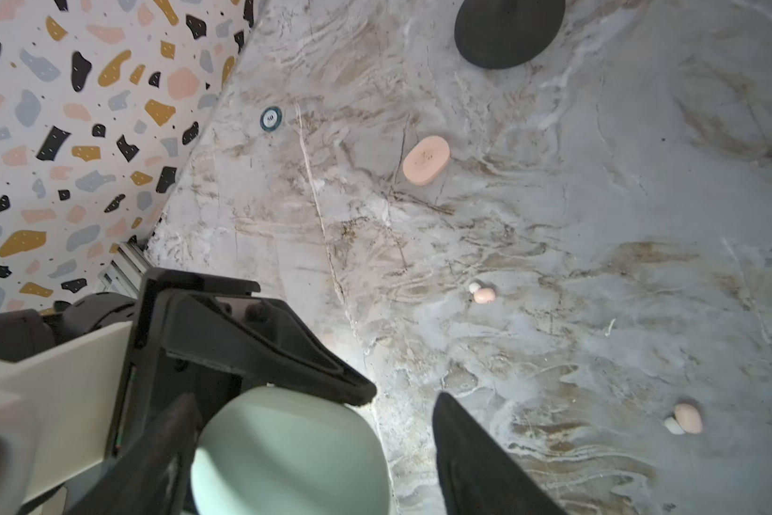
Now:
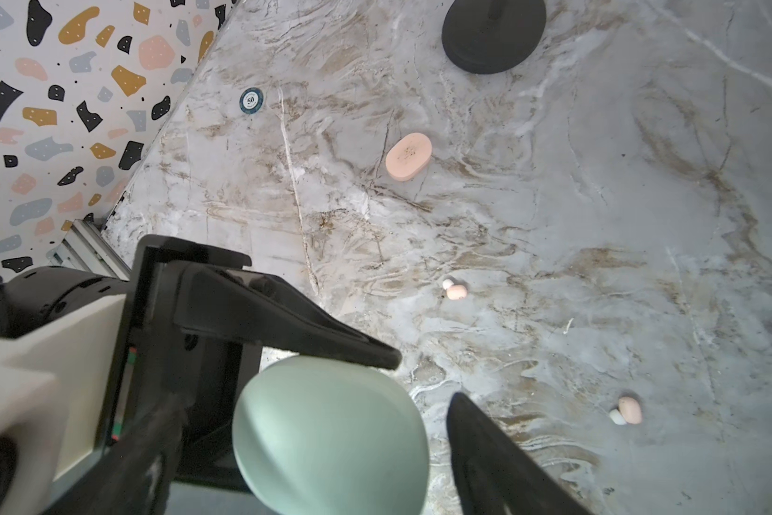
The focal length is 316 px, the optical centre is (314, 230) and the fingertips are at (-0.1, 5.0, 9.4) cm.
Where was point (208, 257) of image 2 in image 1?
[204, 284]
